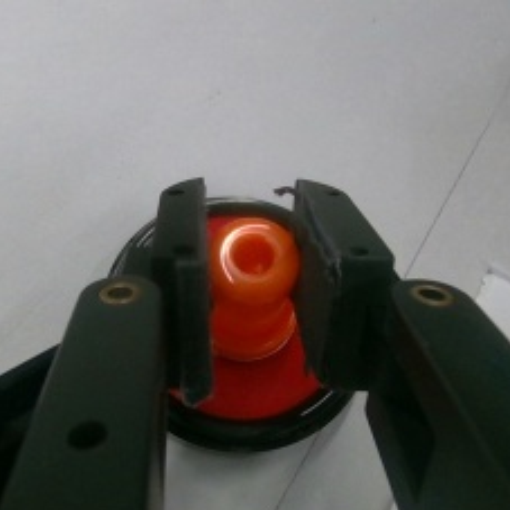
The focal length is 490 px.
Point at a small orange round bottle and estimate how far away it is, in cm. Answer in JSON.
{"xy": [252, 252], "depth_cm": 10.1}
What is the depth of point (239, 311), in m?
0.10
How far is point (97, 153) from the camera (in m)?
0.16
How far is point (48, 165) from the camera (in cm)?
15.3
